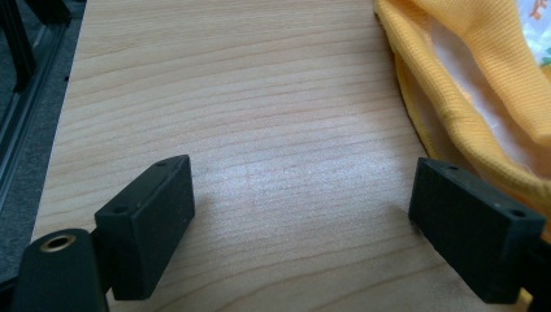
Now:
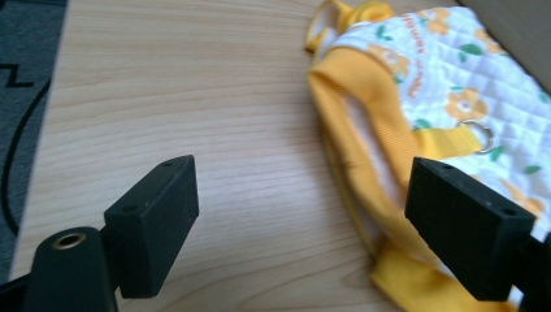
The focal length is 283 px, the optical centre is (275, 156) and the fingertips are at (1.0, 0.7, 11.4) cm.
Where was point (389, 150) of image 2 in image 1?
[507, 96]
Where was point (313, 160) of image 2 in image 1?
[390, 120]
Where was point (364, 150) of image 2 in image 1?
[468, 97]
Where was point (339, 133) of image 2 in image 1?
[431, 74]
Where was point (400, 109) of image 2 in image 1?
[520, 36]
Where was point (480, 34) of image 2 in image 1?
out of view
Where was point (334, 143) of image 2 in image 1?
[423, 90]
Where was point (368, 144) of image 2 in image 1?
[472, 91]
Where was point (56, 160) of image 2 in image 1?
[76, 137]
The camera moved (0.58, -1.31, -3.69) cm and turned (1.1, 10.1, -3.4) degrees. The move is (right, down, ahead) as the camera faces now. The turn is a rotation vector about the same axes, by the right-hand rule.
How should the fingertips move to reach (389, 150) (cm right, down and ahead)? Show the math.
In image 1: (507, 96)
Lens distortion: small
With the camera's turn undone = (507, 96) rotated by (-1.1, -10.1, 3.4) degrees = (435, 119)
Shift in x = 435 - 389 = 46 px
Pixels from centre = 435 - 275 = 160 px
Depth = (focal length × move right - pixels from centre × move ahead) / shift = (283 × 0.58 - 160 × (-3.69)) / 46 = (164.14 - (-590.4)) / 46 = 754.54 / 46 = 16.4 cm
Right of the camera = (x - centre x) × depth / focal length = (389 - 275) × 16.4 / 283 = 6.6 cm
Down from the camera = (y - centre y) × depth / focal length = (150 - 156) × 16.4 / 283 = -0.3 cm
From the fingertips = (right, down, depth) - fingertips = (6.6, -0.3, 16.4) - (1.0, 0.7, 11.4) = (5.6, -1.0, 5.0) cm
Between the fingers? no
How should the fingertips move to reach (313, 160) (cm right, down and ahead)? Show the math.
In image 1: (390, 120)
Lens distortion: small
With the camera's turn undone = (390, 120) rotated by (-1.1, -10.1, 3.4) degrees = (337, 132)
Shift in y = 132 - 160 = -28 px
Pixels from centre = 132 - 156 = -24 px
Depth = (focal length × move down - pixels from centre × move ahead) / shift = (283 × (-1.31) - (-24) × (-3.69)) / (-28) = (-370.73 - 88.56) / (-28) = -459.29 / (-28) = 16.4 cm
Right of the camera = (x - centre x) × depth / focal length = (313 - 275) × 16.4 / 283 = 2.2 cm
Down from the camera = (y - centre y) × depth / focal length = (160 - 156) × 16.4 / 283 = 0.2 cm
From the fingertips = (right, down, depth) - fingertips = (2.2, 0.2, 16.4) - (1.0, 0.7, 11.4) = (1.2, -0.5, 5.0) cm
Between the fingers? no
